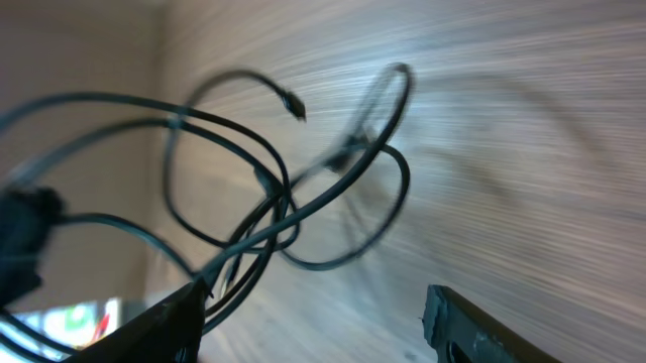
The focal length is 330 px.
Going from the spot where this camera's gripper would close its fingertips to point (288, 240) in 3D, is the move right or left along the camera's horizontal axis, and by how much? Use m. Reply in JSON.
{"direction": "left", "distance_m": 0.037}

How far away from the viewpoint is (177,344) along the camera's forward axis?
0.079 m

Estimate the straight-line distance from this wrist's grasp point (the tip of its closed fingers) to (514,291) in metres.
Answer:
0.168

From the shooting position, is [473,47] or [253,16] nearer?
[473,47]

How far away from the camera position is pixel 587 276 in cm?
17.6

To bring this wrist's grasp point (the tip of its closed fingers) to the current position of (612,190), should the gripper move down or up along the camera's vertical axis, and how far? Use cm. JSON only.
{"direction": "up", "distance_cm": 3.0}

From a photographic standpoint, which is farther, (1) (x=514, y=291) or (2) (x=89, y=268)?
(2) (x=89, y=268)

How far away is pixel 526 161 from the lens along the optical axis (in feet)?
0.655

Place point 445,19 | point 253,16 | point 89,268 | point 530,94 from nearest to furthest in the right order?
point 530,94, point 445,19, point 253,16, point 89,268

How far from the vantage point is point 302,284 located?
0.367 metres

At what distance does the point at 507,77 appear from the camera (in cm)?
20.8

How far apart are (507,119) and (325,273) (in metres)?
0.220

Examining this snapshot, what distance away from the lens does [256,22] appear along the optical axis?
0.451 meters

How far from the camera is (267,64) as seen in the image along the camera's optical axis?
0.429 m

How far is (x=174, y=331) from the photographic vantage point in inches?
2.97

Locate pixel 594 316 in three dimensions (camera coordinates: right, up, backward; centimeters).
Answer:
(14.7, -7.3, -17.4)

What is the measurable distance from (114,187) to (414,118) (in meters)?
0.825

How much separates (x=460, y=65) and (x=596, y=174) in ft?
0.358

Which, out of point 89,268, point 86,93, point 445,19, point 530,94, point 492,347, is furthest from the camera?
point 89,268

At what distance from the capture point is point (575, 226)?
18.0 centimetres

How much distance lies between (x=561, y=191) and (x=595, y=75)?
65 millimetres

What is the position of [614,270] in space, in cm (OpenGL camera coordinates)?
(15.3, -4.7, -16.9)

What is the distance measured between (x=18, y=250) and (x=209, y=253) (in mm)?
404

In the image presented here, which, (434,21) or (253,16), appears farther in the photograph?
(253,16)

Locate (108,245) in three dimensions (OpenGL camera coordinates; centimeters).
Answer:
(-54.5, -16.8, -83.8)

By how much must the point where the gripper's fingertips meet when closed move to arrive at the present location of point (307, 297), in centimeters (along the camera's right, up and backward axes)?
(-1.3, -9.5, -26.6)

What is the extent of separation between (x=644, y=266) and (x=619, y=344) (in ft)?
0.140
